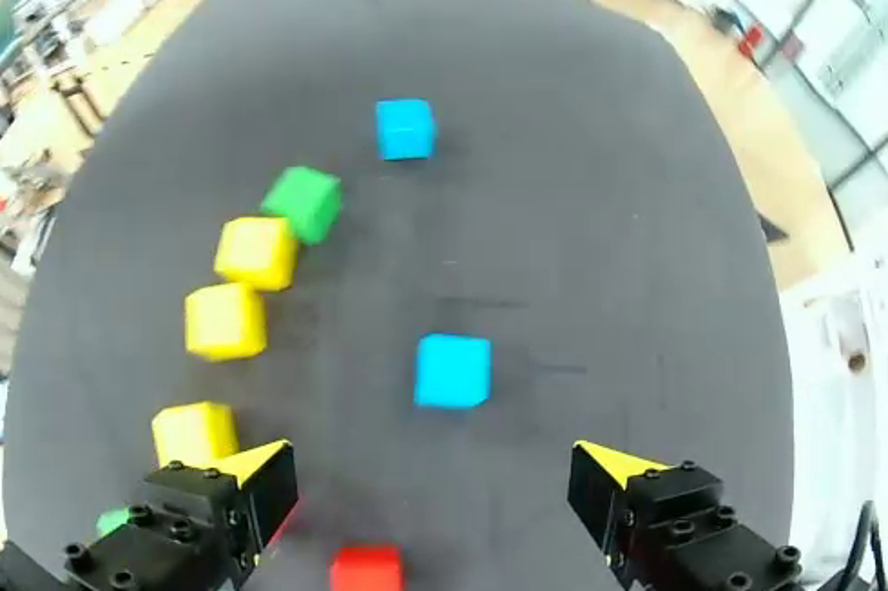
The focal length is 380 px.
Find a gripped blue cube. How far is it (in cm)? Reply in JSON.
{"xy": [453, 363], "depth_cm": 17.7}
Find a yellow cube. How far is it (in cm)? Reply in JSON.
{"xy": [223, 312], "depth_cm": 16.7}
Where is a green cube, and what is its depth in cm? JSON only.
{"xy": [303, 194], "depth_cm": 19.5}
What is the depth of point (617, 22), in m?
0.389
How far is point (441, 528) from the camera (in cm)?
17.8
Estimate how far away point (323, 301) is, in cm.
20.8
